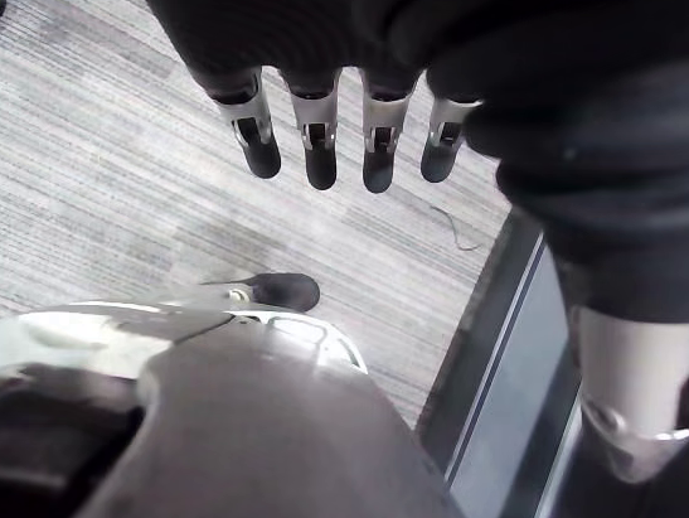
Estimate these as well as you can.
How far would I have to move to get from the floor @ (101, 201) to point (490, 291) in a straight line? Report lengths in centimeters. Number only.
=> 58.1
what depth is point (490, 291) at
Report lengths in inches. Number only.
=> 23.7
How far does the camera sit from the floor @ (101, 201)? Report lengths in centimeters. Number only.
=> 53.8
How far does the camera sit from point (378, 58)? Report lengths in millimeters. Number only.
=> 91
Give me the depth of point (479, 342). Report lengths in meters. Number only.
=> 0.550
